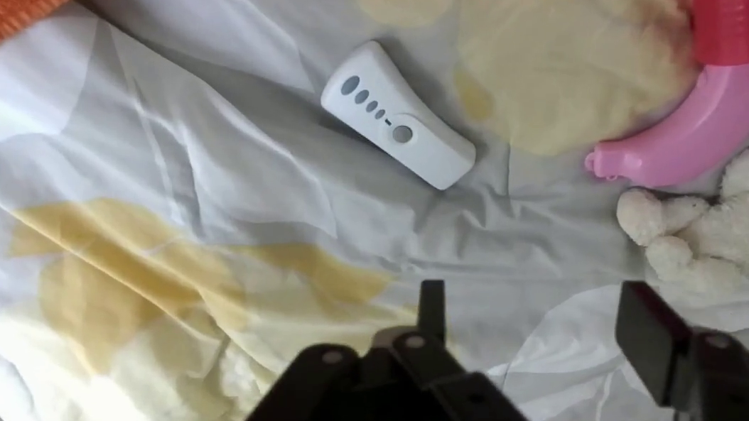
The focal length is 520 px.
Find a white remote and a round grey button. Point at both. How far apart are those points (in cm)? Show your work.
White remote: pixel (433, 155), depth ≈ 41.8 cm
Round grey button: pixel (403, 135), depth ≈ 40.1 cm
Offset across the image ≈ 2.6 cm
Depth offset = 41.8 - 40.1 = 1.7 cm
Total distance = sqrt(offset across the image^2 + depth offset^2) = sqrt(2.6^2 + 1.7^2) = 3.1 cm
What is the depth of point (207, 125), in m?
0.366
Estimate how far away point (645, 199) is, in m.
0.458
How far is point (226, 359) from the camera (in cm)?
53.7
